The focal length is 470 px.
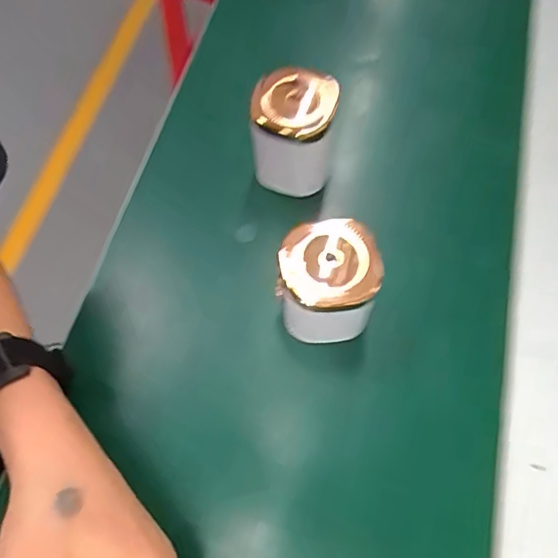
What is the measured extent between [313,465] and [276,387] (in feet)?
0.269

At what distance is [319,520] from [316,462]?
0.174 ft

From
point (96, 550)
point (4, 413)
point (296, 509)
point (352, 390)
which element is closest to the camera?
point (96, 550)

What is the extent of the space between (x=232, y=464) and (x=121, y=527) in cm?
23.0

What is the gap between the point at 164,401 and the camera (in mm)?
445

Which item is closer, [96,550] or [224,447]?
[96,550]

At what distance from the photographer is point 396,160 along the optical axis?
1.230 ft

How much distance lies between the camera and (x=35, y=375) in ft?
0.844

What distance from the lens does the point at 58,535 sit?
0.211 meters

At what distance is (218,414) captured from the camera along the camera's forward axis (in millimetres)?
440

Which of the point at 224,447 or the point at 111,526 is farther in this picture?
the point at 224,447

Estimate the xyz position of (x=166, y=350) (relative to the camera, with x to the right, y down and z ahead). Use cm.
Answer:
(-10.2, 6.5, 42.9)

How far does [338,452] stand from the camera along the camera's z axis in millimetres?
419

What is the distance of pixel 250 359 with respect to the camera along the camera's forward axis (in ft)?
1.355

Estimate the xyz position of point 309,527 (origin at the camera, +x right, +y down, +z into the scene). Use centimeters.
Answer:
(2.8, 22.6, 43.1)

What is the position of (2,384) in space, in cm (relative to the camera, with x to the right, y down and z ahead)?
(-14.6, 5.6, 25.0)

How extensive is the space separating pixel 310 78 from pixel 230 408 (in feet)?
0.945

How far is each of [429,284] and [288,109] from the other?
175 millimetres

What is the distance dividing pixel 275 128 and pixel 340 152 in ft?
0.326

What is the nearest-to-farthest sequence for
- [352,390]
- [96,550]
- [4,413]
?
1. [96,550]
2. [4,413]
3. [352,390]

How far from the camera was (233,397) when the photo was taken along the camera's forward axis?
43.1 cm

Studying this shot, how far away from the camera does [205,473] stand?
0.451 meters

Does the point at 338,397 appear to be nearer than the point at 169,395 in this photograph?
Yes
